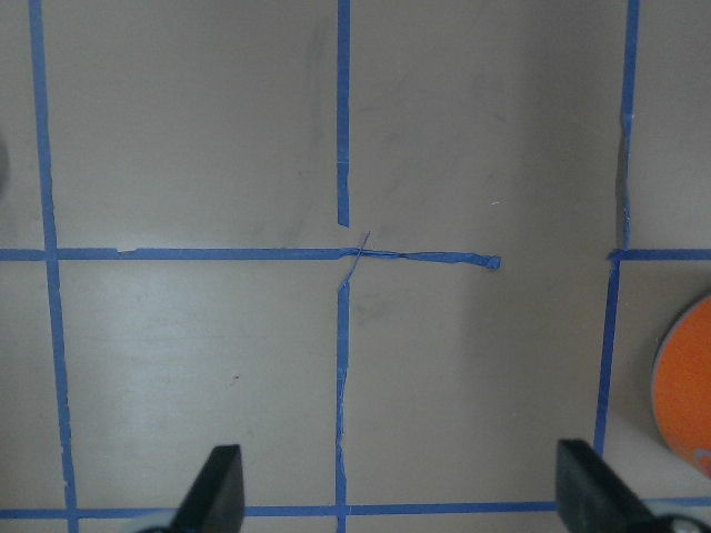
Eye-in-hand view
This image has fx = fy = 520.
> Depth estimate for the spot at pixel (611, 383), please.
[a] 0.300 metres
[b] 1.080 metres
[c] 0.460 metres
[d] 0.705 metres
c
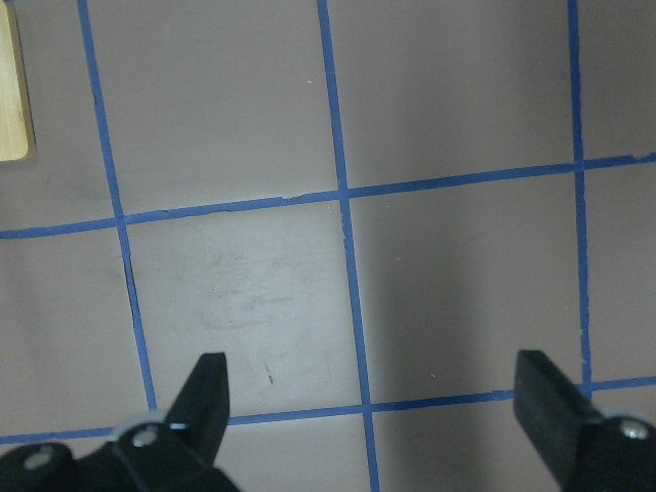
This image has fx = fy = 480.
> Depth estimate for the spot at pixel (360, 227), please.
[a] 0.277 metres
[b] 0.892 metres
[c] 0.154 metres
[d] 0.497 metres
d
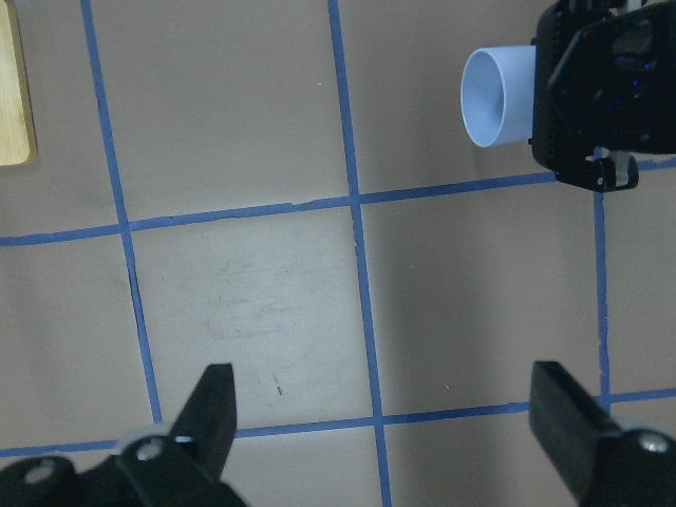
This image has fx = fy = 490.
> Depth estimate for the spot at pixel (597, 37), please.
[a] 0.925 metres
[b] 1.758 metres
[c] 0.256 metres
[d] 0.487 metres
c
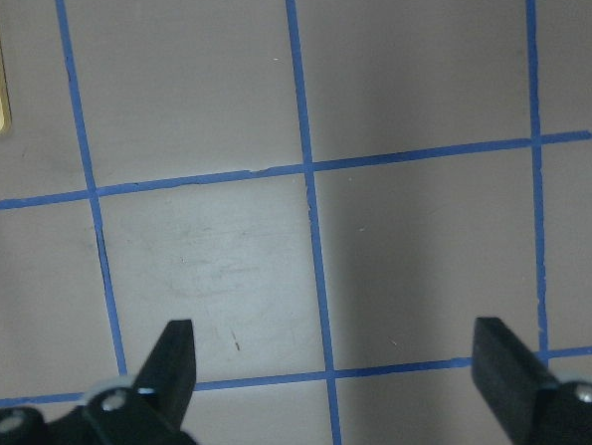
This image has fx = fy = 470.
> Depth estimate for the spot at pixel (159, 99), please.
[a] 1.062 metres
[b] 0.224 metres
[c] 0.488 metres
c
